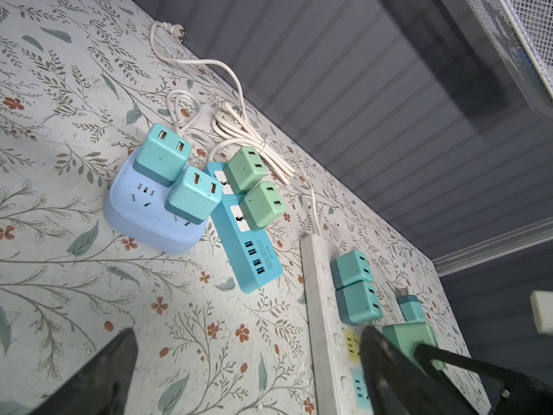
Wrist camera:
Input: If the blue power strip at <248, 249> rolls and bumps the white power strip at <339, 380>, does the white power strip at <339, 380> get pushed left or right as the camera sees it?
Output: right
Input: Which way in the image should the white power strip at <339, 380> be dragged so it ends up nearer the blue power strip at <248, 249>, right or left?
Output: left
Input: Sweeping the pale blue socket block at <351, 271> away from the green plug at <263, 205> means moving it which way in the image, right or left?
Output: right
